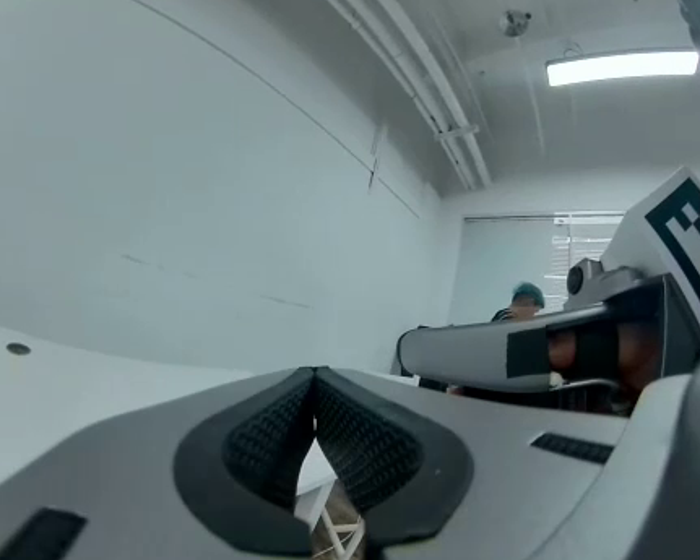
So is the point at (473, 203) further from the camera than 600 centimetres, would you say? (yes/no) No.
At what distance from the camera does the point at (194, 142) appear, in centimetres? 80 centimetres.
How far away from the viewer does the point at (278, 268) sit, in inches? 48 inches.
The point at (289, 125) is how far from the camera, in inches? 45 inches.
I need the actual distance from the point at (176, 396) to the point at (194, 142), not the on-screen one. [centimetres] 97 centimetres.
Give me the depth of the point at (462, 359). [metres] 0.12 metres.
